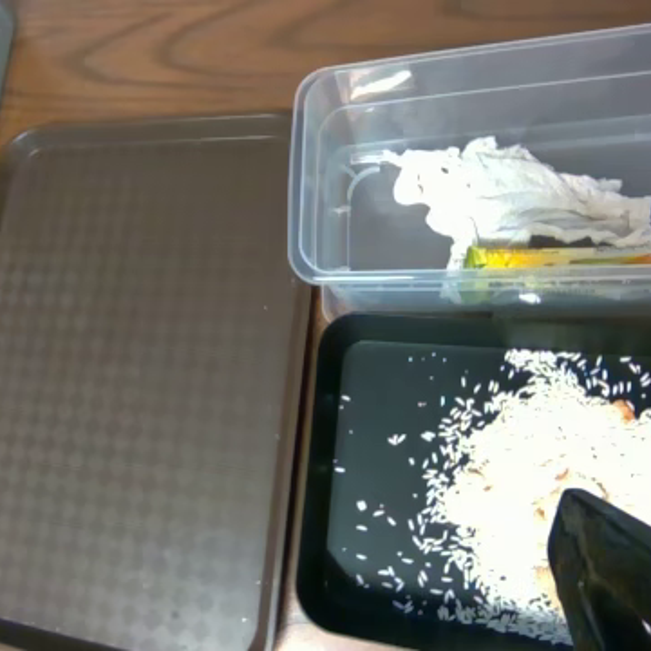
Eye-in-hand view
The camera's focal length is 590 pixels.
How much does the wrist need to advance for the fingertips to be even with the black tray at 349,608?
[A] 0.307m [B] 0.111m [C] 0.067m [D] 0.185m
D
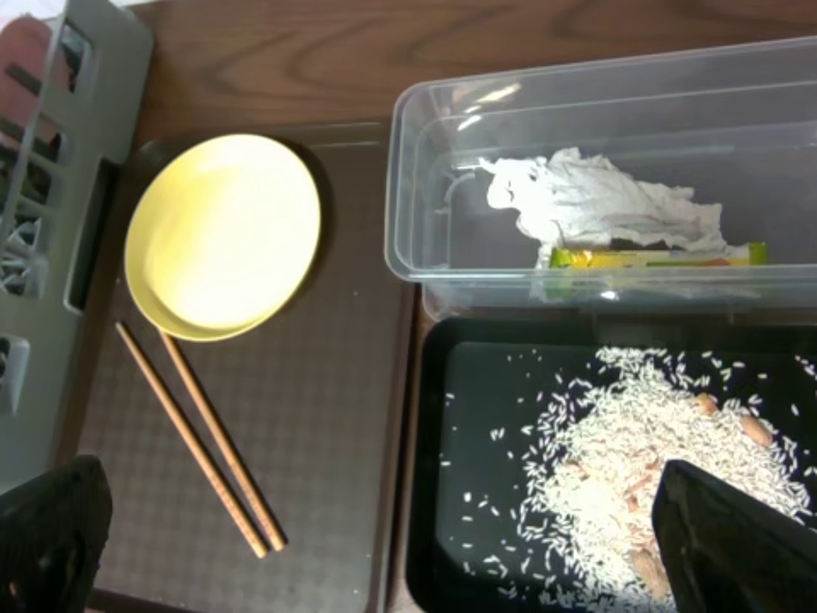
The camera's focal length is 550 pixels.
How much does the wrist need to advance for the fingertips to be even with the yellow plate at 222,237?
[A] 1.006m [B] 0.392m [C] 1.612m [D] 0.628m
B
